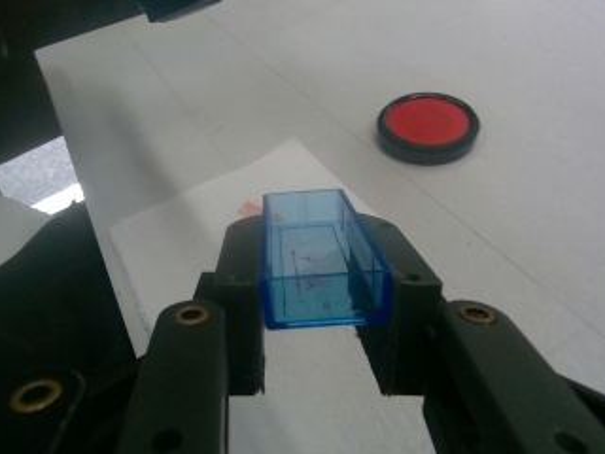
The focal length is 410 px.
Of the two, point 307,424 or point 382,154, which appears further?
point 382,154

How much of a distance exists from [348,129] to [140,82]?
22.1 cm

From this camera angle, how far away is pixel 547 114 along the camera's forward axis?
308 millimetres

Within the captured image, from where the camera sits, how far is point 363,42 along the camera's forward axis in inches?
15.80

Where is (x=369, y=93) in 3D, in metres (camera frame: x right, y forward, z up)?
(0.055, 0.346, 0.111)

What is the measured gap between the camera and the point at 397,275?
0.077 m

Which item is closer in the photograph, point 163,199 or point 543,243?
point 543,243

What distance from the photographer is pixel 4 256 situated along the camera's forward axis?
287mm

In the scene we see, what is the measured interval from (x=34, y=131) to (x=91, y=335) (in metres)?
1.234

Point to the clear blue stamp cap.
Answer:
(324, 258)

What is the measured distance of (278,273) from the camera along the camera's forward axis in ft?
0.279

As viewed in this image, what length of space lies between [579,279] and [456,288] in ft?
0.201

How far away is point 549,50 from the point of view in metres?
0.361

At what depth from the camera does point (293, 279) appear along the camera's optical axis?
8.1 centimetres

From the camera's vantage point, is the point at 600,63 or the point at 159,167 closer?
the point at 159,167

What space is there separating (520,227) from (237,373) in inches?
8.59

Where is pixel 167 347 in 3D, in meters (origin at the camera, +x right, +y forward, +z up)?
(-0.021, 0.062, -0.019)

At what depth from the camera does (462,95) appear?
33.2 centimetres
